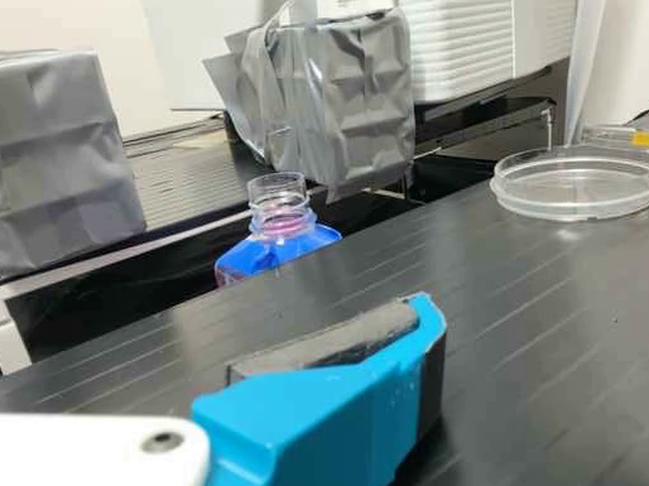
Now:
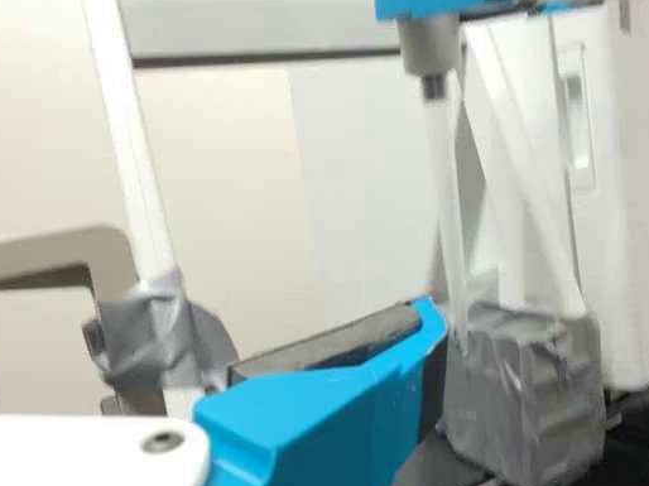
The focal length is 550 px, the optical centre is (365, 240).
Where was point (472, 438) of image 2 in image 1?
[289, 154]
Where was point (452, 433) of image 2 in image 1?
[274, 155]
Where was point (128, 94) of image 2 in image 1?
out of view
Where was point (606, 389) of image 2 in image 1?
[417, 104]
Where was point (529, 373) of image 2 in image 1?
[330, 62]
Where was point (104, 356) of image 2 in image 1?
out of view
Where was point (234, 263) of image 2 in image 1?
[65, 44]
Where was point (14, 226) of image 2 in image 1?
out of view
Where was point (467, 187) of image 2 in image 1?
out of view
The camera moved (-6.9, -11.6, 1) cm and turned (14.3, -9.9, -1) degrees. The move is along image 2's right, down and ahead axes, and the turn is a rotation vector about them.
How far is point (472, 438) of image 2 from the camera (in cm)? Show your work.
In image 1: (289, 154)
Lens distortion: small
Without the rotation = (289, 154) rotated by (-14.3, 9.9, 1) degrees = (386, 292)
Parallax in y = 292 - 438 = -146 px
Pixels from centre = 292 - 240 = 52 px
Depth = (focal length * move down - pixels from centre * move ahead) / parallax = (550 * (-11.6) - 52 * 1) / (-146) = (-6380 - 52) / (-146) = -6432 / (-146) = 44.1 cm
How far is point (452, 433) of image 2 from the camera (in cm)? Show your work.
In image 1: (274, 155)
Lens distortion: small
Without the rotation = (274, 155) rotated by (-14.3, 9.9, 1) degrees = (371, 293)
Parallax in y = 293 - 433 = -140 px
Pixels from centre = 293 - 240 = 53 px
Depth = (focal length * move down - pixels from centre * move ahead) / parallax = (550 * (-11.6) - 53 * 1) / (-140) = (-6380 - 53) / (-140) = -6433 / (-140) = 46.0 cm
